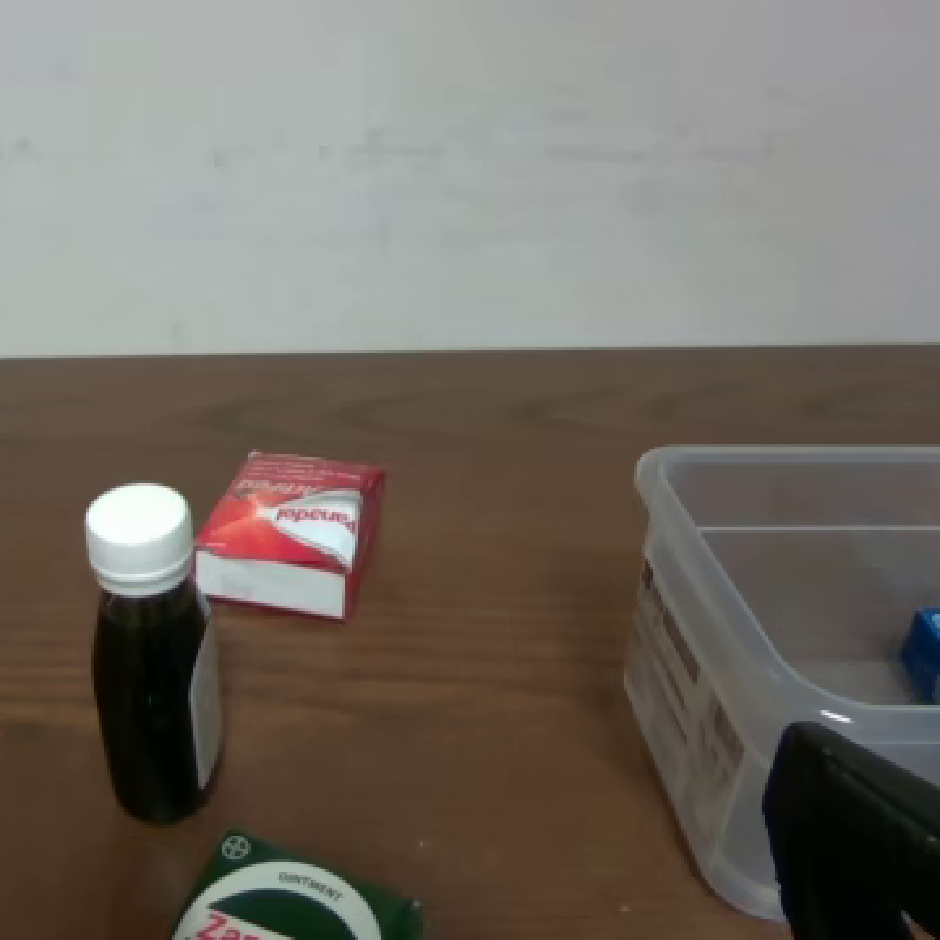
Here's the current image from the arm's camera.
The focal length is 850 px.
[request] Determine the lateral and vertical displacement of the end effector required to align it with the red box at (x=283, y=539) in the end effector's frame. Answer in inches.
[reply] left 1.1 / down 4.5
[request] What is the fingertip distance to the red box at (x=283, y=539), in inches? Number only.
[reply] 10.7
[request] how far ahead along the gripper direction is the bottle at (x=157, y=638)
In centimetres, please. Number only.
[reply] 13.1
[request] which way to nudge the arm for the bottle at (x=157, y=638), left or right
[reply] left
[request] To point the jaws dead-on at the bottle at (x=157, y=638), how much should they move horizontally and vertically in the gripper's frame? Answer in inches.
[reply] left 2.2 / down 3.2
